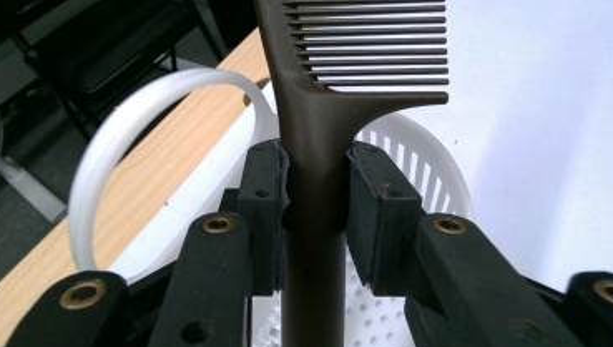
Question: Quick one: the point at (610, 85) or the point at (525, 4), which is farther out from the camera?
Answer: The point at (525, 4)

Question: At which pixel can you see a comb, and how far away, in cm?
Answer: (328, 78), 10.0 cm

